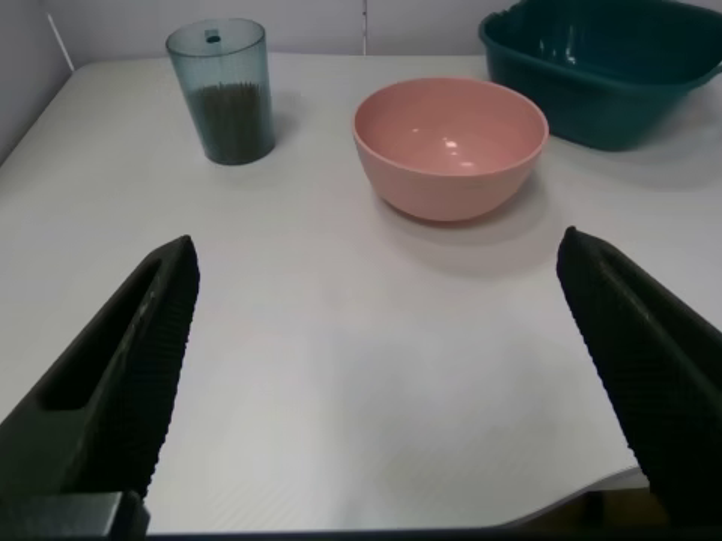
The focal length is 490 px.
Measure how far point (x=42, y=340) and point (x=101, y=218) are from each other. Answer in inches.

6.0 in

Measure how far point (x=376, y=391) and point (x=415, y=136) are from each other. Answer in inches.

11.4 in

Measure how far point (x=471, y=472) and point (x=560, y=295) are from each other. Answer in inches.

6.8 in

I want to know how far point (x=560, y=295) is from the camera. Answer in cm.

41.3 cm

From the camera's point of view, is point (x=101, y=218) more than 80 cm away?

no

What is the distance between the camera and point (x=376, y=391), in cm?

36.0 cm

